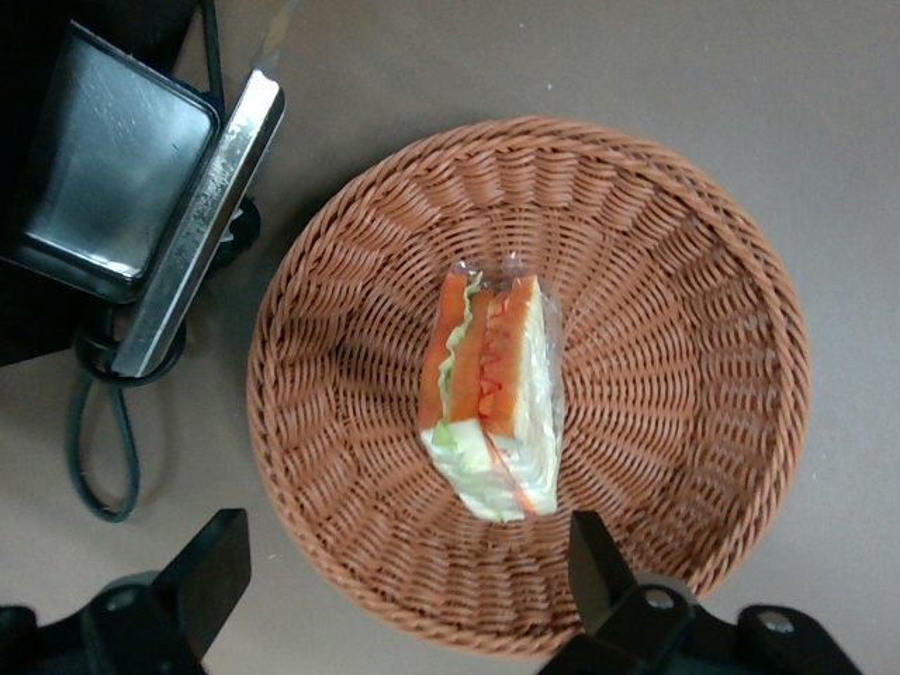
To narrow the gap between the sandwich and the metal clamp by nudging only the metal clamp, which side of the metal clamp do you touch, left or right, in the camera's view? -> Left.
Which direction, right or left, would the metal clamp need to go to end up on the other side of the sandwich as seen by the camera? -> Right.
